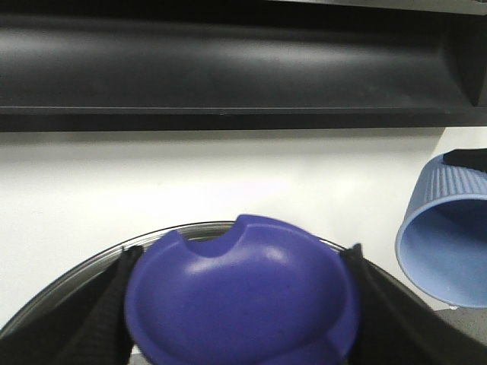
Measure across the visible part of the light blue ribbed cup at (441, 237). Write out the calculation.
True size ≈ 10.7 cm
Edge pixels: (441, 155), (441, 299)
Apparent size = 299 - 155 = 144 px
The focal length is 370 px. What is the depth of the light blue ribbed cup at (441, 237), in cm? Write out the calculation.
Distance from the camera = focal length * true size / apparent size = 370 * 10.7 / 144 = 27.5 cm
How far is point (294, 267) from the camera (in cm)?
10.0
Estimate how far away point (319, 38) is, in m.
0.411
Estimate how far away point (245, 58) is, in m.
0.387
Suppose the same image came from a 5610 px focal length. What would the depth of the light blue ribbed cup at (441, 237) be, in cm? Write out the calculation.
Distance from the camera = focal length * true size / apparent size = 5610 * 10.7 / 144 = 416.9 cm
